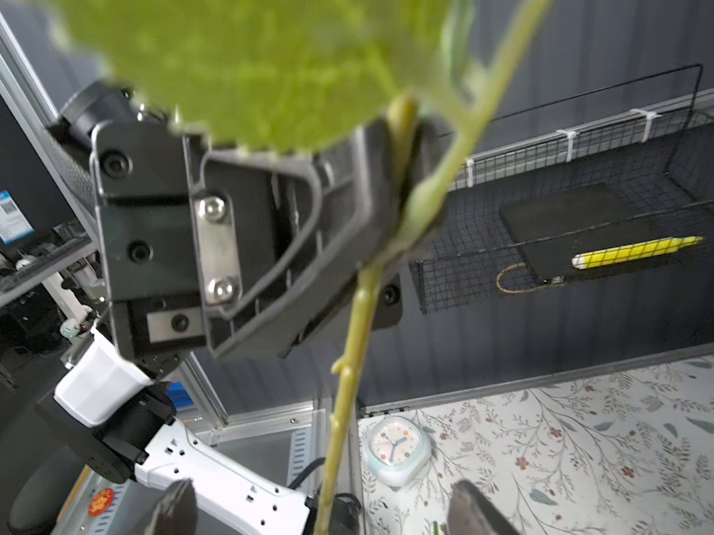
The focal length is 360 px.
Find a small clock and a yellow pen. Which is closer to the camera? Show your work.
Small clock: pixel (396, 440), depth ≈ 58.5 cm
Yellow pen: pixel (649, 248), depth ≈ 38.5 cm
Comparison: 38.5 < 58.5
Answer: yellow pen
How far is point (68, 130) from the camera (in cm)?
16.8
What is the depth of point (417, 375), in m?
0.70
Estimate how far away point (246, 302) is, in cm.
8.4
